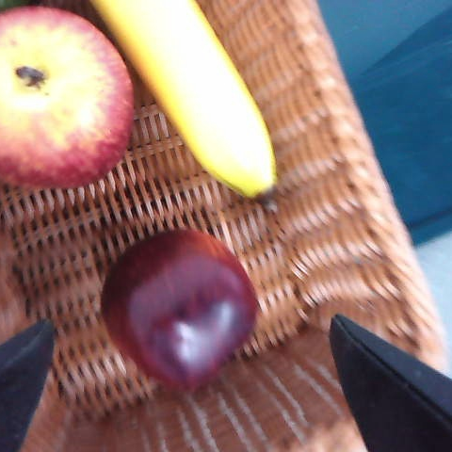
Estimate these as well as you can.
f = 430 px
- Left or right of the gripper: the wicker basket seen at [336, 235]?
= right
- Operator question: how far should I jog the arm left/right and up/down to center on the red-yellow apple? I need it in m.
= 0.054 to the left and 0.062 up
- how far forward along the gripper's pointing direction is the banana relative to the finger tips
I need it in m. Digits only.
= 0.088
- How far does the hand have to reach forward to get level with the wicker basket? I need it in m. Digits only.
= 0.074
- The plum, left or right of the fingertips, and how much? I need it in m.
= 0.006 to the left
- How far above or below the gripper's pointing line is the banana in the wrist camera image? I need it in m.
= 0.060 up
